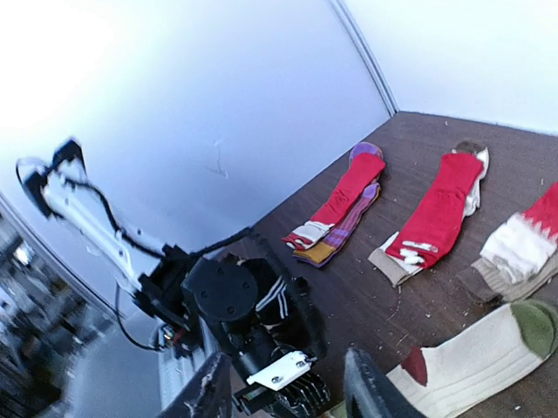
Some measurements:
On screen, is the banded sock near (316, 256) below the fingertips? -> Nope.
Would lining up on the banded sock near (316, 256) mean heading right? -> yep
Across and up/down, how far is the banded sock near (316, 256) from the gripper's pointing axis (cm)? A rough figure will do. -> Go 6 cm to the right and 19 cm down.
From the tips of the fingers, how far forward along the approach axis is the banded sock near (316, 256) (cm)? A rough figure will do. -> The banded sock near (316, 256) is 36 cm ahead.
